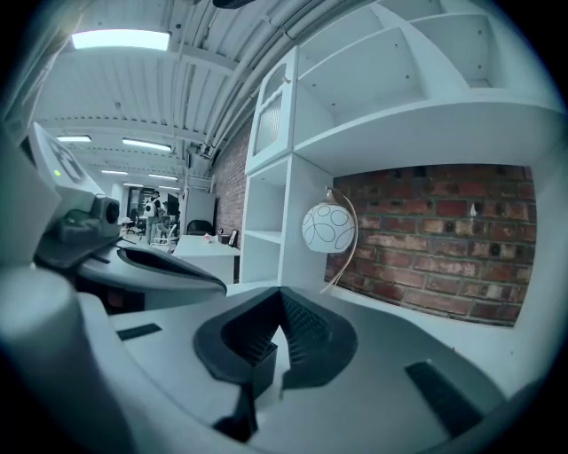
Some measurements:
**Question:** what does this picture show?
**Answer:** it's a fisheye view from a gripper in a large workspace, with a white shelf unit, a round patterned object hanging by a brick wall, and desks and ceiling lights further back.

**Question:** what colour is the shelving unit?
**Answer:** it's white.

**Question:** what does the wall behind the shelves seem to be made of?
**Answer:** it looks like it's made of brick.

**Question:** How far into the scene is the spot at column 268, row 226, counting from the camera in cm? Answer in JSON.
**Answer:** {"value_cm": 62.8}

